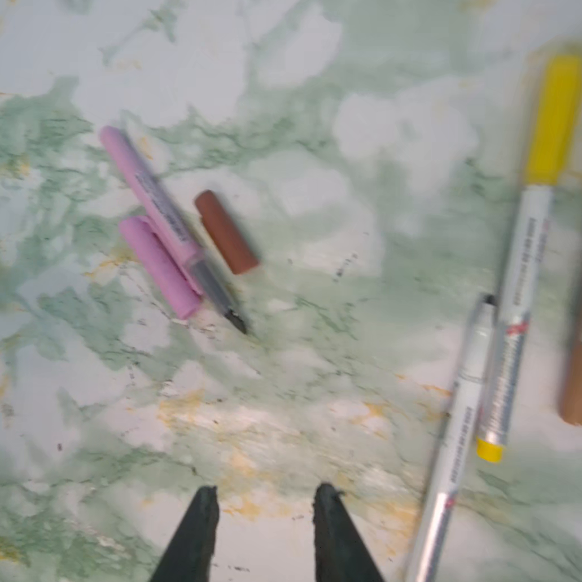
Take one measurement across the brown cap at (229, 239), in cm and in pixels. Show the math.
Real size ≈ 4.2 cm
Opposite edges: (199, 194), (249, 270)
Apparent size = √((249 - 199)² + (270 - 194)²) = 91 px
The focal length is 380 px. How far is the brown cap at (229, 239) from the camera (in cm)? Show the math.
Distance from the camera = focal length · real size / apparent size = 380 · 4.2 / 91 = 17.5 cm
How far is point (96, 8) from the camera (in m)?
0.197
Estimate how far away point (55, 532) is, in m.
0.239
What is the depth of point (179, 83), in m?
0.187
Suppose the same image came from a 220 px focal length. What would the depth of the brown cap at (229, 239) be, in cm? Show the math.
Distance from the camera = focal length · real size / apparent size = 220 · 4.2 / 91 = 10.2 cm
